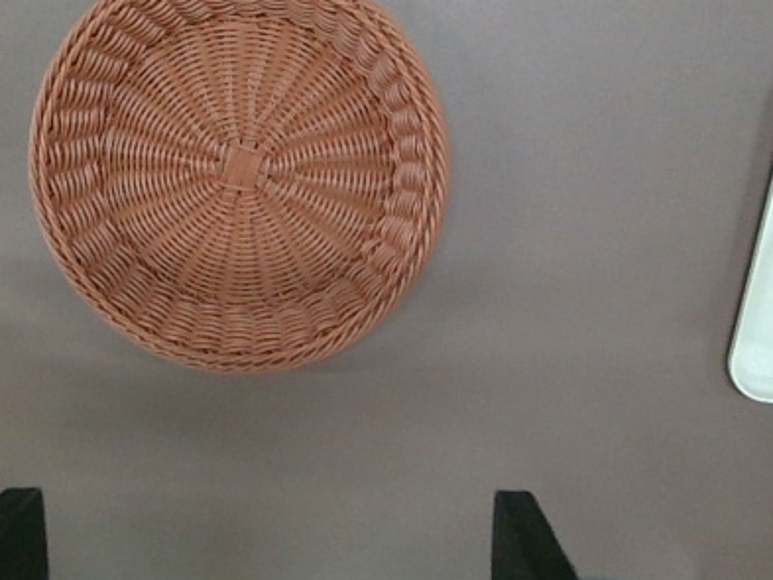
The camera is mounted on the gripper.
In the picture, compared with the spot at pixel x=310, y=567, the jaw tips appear higher.
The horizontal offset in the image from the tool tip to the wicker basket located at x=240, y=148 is 0.053 meters left.
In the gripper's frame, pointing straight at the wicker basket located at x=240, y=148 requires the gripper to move up.
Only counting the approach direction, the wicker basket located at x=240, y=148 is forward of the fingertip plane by 0.419 meters.
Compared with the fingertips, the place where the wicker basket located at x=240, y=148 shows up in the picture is higher.
